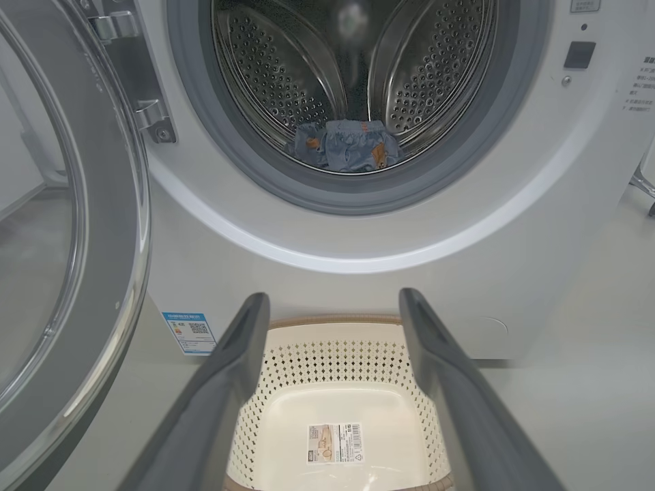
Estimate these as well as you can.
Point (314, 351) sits 498 mm from the camera.
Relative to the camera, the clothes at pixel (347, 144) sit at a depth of 453 mm.
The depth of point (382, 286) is 439 mm.
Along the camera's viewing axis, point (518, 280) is 423 mm out.
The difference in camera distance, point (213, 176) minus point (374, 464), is -75 mm.
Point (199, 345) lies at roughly 540 mm from the camera.
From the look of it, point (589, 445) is 455 mm from the camera.
